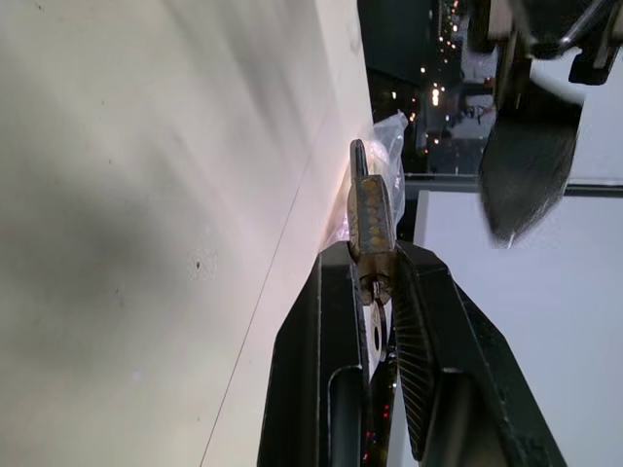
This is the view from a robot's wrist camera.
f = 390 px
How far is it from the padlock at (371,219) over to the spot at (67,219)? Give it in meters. I'd say 0.102 meters.
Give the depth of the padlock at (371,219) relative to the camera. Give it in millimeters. The padlock at (371,219) sits about 97 millimeters away.
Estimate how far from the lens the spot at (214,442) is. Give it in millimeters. Somewhere near 234 millimeters.
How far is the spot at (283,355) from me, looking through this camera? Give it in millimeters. The camera is 64 millimeters from the spot at (283,355).
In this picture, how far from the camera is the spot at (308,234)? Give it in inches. I'd say 15.3 inches.
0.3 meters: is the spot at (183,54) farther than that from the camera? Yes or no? No.
